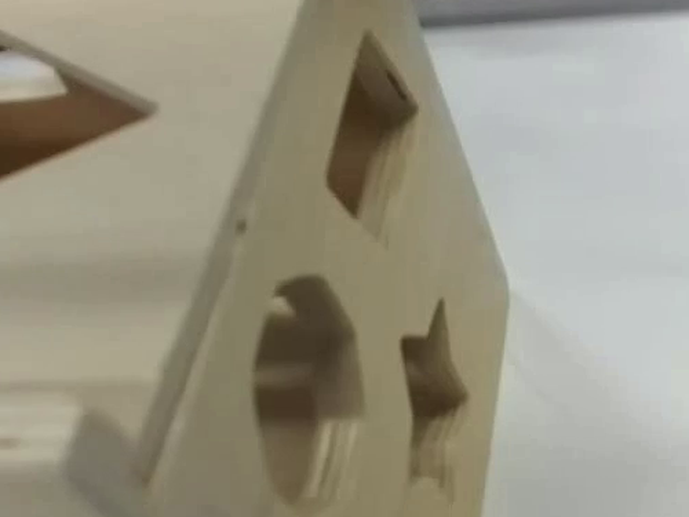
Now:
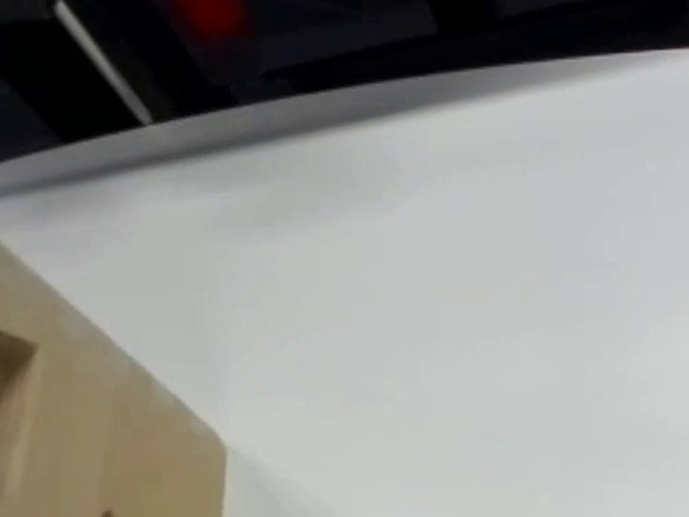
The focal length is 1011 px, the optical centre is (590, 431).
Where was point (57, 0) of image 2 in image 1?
out of view
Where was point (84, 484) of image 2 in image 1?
[431, 262]
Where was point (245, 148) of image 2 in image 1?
[544, 17]
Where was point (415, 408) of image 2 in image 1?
out of view
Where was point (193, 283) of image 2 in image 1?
[483, 134]
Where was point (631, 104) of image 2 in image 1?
out of view
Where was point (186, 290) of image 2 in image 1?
[475, 139]
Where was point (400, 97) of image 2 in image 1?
out of view
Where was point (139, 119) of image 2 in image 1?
out of view
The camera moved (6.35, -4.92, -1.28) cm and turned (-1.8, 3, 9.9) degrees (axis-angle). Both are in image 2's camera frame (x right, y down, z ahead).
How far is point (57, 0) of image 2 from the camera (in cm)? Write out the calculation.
Same point in image 1: out of view, so can't triangulate
Depth by eye ≈ 33.2 cm
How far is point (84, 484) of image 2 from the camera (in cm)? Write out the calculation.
Same point in image 1: (431, 262)
Lens distortion: small
Corrected for the turn = (431, 262) rotated by (1.8, -3, -9.9) degrees = (345, 262)
Parallax in x = 345 − 84 = 261 px
Pixels from centre = 345 − 590 = -245 px
Depth = (focal length × move right − pixels from centre × move ahead) ÷ parallax = (1011 × 6.35 − (-245) × (-1.28)) ÷ 261 = (6419.85 − 313.6) ÷ 261 = 6106.25 ÷ 261 = 23.4 cm
